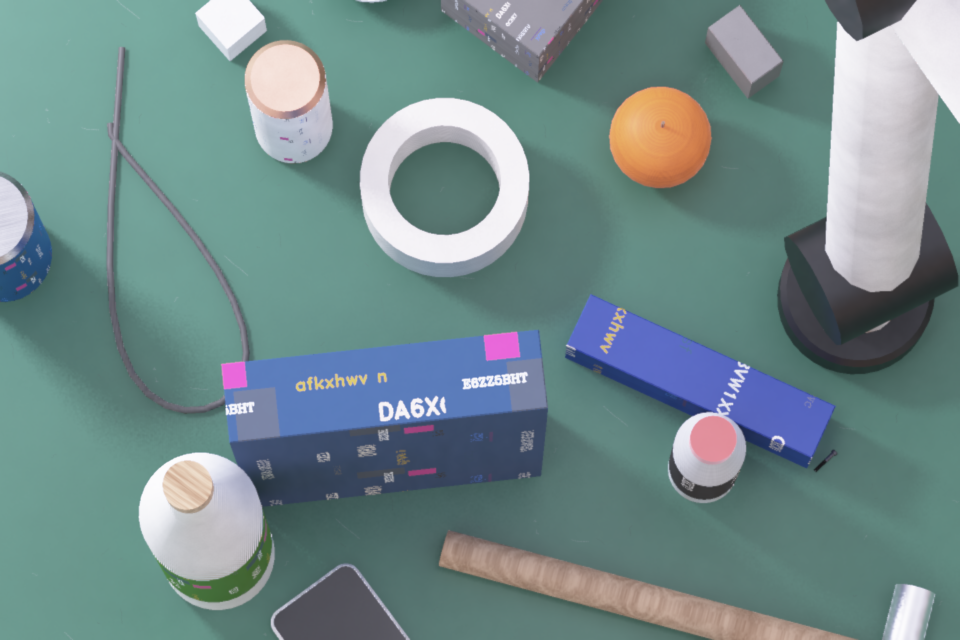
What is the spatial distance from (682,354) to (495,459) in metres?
0.155

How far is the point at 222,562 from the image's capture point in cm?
253.6

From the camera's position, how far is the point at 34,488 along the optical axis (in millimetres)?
2739

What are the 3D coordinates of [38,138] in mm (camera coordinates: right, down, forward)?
(-302, -124, 2785)

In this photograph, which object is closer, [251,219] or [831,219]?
[831,219]

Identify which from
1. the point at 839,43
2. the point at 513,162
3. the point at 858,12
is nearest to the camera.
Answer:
the point at 858,12

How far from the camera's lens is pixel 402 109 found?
107.89 inches

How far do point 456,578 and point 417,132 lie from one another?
0.301 metres

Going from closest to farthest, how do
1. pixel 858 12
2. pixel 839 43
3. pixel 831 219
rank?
pixel 858 12
pixel 839 43
pixel 831 219

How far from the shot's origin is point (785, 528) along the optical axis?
2.734m

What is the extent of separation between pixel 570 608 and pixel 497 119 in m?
0.332

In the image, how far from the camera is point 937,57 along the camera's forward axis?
2.143 metres

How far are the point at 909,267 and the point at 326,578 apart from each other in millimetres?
448

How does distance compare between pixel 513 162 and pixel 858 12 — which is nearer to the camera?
pixel 858 12

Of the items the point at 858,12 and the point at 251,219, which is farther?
the point at 251,219

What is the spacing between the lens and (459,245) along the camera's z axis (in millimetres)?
2722

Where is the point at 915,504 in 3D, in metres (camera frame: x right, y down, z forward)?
(0.293, 0.124, 2.737)

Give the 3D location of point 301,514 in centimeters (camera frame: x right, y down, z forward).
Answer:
(-12.0, 13.1, 273.6)

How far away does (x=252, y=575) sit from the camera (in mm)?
2643

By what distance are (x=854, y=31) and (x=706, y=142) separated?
592mm

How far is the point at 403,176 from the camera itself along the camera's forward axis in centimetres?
278.1

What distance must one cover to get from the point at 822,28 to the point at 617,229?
201mm

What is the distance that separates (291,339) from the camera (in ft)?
9.051
